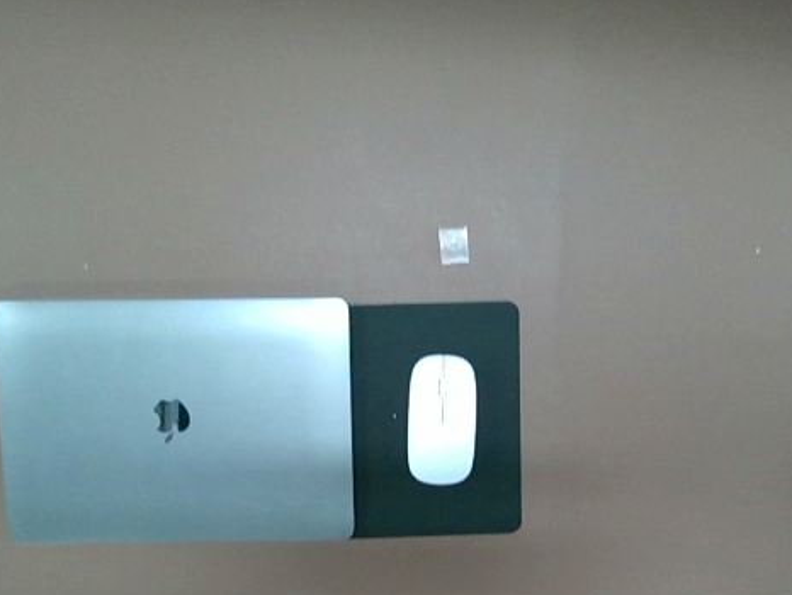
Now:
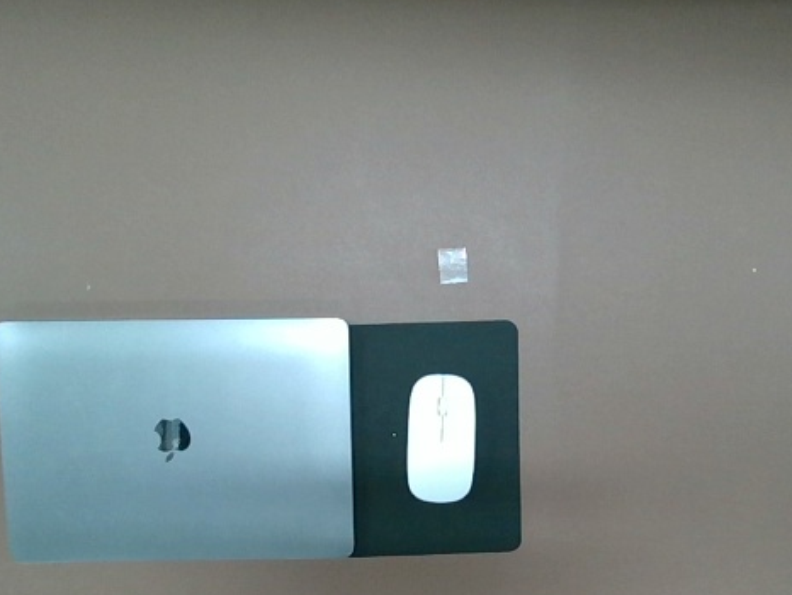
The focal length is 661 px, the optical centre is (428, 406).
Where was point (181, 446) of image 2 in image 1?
[180, 427]
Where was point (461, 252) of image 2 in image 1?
[462, 232]
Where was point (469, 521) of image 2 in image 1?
[469, 503]
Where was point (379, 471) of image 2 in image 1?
[379, 453]
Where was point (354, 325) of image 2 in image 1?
[354, 305]
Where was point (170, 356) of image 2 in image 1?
[169, 336]
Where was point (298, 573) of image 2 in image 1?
[298, 555]
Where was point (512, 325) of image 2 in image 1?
[513, 306]
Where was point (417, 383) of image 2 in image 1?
[417, 364]
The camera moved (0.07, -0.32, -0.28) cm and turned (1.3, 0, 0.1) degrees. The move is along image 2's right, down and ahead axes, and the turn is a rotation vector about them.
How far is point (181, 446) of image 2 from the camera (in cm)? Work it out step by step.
Match in image 1: (180, 427)
Lens distortion: small
With the camera's turn undone = (180, 427) rotated by (-1.3, 0, -0.1) degrees = (180, 442)
Parallax in y = 442 - 446 = -4 px, too small to triangulate
Estimated depth ≈ 56.6 cm
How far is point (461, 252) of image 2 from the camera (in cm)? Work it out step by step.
Match in image 1: (462, 232)
Lens distortion: small
With the camera's turn undone = (462, 232) rotated by (-1.3, 0, -0.1) degrees = (462, 248)
Parallax in y = 248 - 252 = -4 px, too small to triangulate
Estimated depth ≈ 57.0 cm
